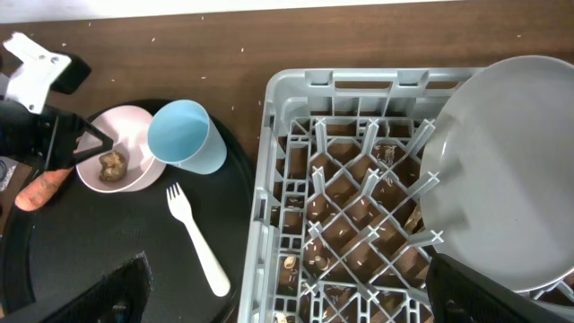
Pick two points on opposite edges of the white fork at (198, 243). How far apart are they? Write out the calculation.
Physical size ~ 15.8 cm
Edge pixels: (169, 187), (225, 295)
Apparent size = sqrt((225 - 169)**2 + (295 - 187)**2) = 122 px
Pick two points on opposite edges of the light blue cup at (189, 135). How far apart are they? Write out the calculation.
Physical size ~ 7.5 cm
Edge pixels: (179, 167), (200, 105)
Apparent size = sqrt((200 - 179)**2 + (167 - 105)**2) = 65 px
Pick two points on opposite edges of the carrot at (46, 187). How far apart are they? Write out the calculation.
Physical size ~ 2.9 cm
Edge pixels: (37, 179), (53, 194)
Apparent size = sqrt((53 - 37)**2 + (194 - 179)**2) = 22 px
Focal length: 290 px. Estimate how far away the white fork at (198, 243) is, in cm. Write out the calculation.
Distance = focal length * physical size / apparent size = 290 * 15.8 / 122 = 37.6 cm
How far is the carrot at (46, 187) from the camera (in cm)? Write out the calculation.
Distance = focal length * physical size / apparent size = 290 * 2.9 / 22 = 38.2 cm
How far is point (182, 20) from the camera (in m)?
0.508
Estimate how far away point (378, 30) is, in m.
0.439
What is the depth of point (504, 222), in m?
0.240
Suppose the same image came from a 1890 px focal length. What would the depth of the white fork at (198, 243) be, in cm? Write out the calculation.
Distance = focal length * physical size / apparent size = 1890 * 15.8 / 122 = 244.8 cm
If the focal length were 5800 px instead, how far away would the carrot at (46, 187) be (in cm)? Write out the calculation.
Distance = focal length * physical size / apparent size = 5800 * 2.9 / 22 = 764.5 cm
